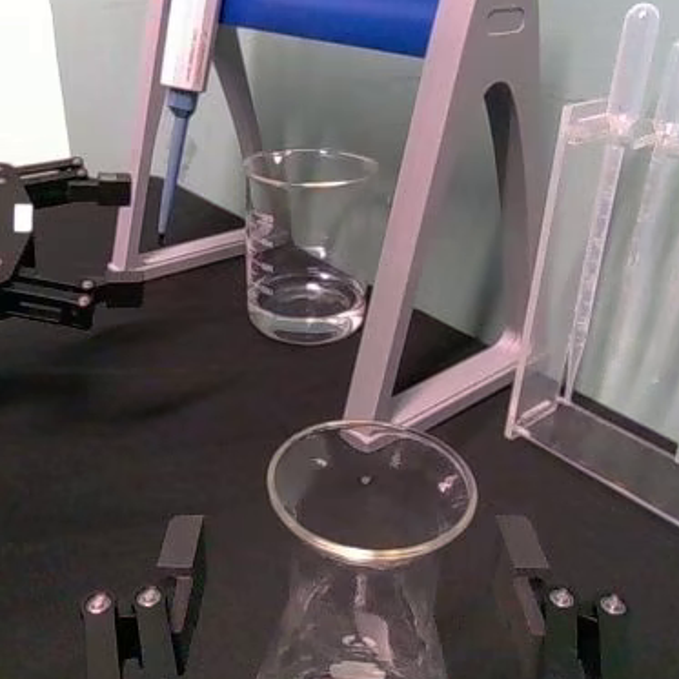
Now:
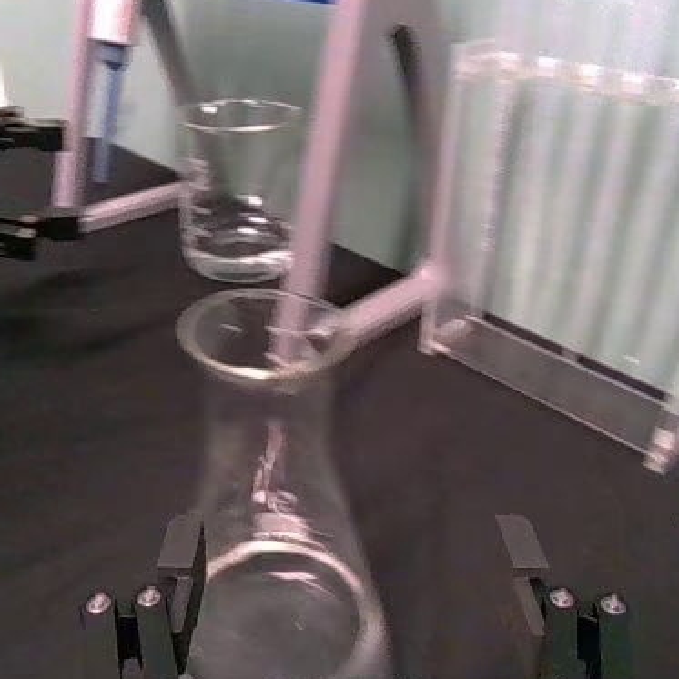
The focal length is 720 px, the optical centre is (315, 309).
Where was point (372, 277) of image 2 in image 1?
[446, 344]
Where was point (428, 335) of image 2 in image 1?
[512, 418]
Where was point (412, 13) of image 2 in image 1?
[510, 69]
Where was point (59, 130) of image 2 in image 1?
[120, 184]
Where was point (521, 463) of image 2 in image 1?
[625, 584]
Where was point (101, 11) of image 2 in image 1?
[171, 56]
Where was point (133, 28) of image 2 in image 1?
[203, 74]
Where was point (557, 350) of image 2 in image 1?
[662, 444]
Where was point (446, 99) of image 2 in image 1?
[542, 160]
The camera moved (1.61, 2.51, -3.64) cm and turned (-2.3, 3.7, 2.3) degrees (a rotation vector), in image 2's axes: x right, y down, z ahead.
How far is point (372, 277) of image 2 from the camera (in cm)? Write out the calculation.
Same point in image 1: (446, 344)
Lens distortion: small
Corrected for the turn = (446, 344) rotated by (2.3, -3.7, -2.3) degrees = (399, 311)
Parallax in y = 311 - 277 = 34 px
Pixels from centre = 311 - 309 = 2 px
Depth = (focal length * move down - pixels from centre * move ahead) / parallax = (720 * 2.51 - 2 * (-3.64)) / 34 = (1807.2 - (-7.28)) / 34 = 1814.48 / 34 = 53.4 cm
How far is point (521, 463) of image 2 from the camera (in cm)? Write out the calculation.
Same point in image 1: (625, 584)
Lens distortion: small
Corrected for the turn = (625, 584) rotated by (2.3, -3.7, -2.3) degrees = (577, 534)
Parallax in y = 534 - 463 = 71 px
Pixels from centre = 534 - 309 = 225 px
Depth = (focal length * move down - pixels from centre * move ahead) / parallax = (720 * 2.51 - 225 * (-3.64)) / 71 = (1807.2 - (-819)) / 71 = 2626.2 / 71 = 37.0 cm
